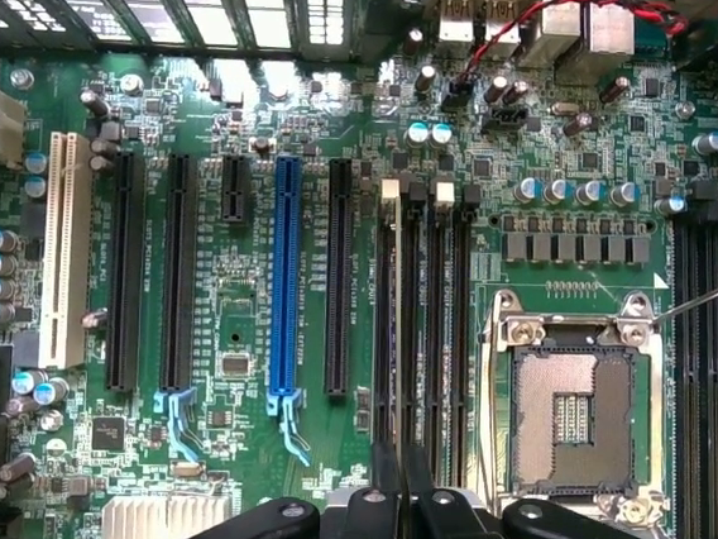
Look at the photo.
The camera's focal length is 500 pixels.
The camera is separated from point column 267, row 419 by 19.4 centimeters.
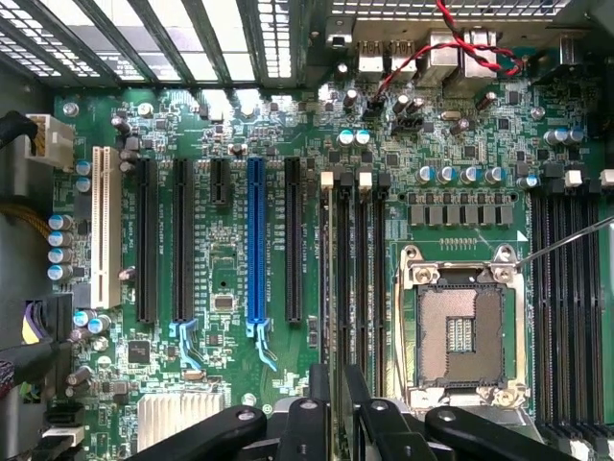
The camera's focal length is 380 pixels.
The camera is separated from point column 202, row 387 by 21.2 centimeters.
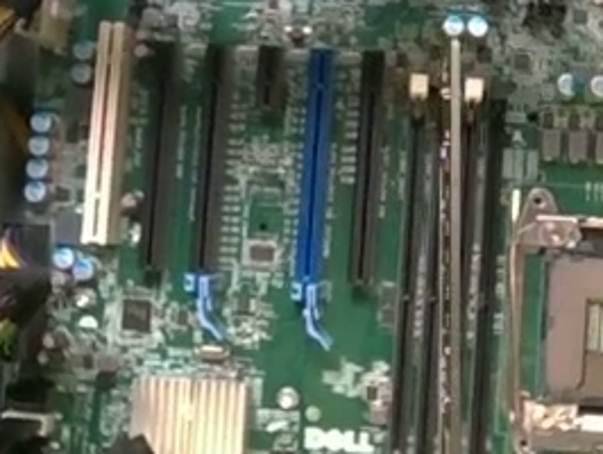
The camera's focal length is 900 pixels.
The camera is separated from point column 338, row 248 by 35.2 centimeters.
